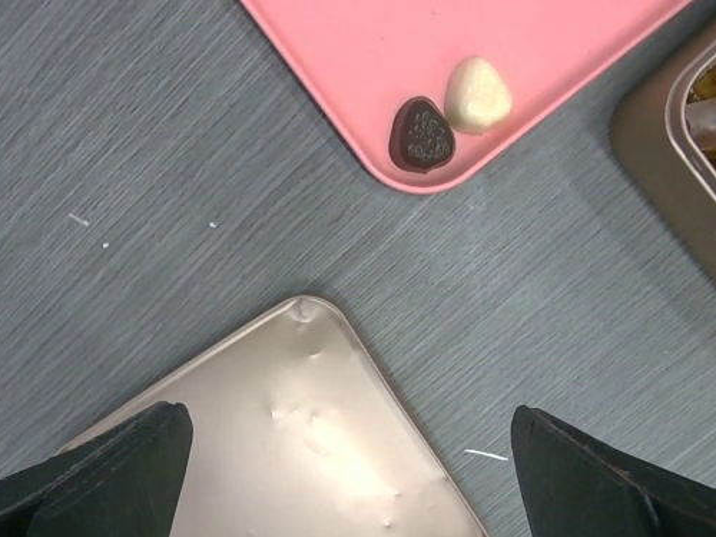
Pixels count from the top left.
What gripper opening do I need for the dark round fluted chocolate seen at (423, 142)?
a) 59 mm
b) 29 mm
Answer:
b)
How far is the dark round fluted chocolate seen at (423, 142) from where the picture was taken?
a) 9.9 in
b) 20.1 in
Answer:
a)
